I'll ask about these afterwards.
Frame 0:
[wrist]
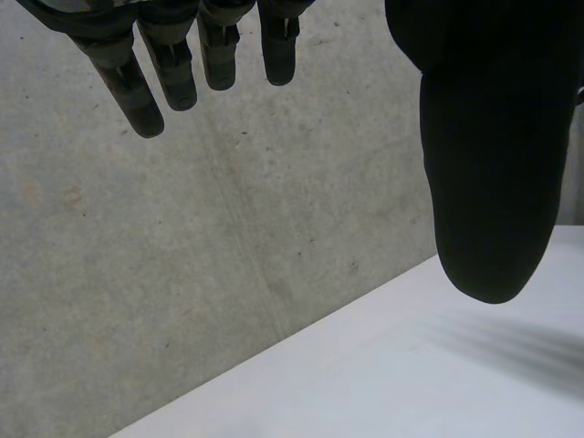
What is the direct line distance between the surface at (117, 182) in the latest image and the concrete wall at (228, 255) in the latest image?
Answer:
0.240 m.
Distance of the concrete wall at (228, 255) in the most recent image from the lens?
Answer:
0.708 m.
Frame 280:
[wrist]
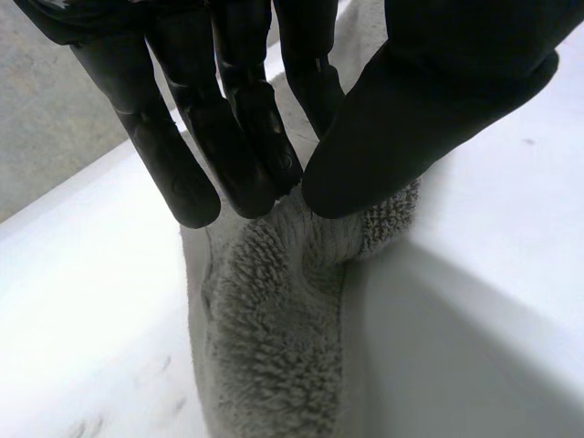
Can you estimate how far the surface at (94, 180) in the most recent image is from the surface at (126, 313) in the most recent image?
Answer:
0.378 m.
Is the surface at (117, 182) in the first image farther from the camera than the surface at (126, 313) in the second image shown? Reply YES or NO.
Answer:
YES.
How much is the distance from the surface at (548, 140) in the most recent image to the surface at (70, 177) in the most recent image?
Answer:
0.676 m.
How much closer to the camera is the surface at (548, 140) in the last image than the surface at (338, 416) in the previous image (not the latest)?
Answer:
0.306 m.
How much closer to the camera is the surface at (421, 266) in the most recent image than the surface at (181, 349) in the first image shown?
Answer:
0.538 m.
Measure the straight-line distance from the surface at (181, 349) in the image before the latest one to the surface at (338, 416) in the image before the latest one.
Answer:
0.341 m.
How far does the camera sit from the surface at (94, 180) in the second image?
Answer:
0.500 m.
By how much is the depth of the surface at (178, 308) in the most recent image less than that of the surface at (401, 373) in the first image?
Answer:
0.332 m.
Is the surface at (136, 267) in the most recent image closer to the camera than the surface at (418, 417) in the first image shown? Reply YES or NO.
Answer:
YES.
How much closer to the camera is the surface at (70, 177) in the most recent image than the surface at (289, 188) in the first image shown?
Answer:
0.142 m.
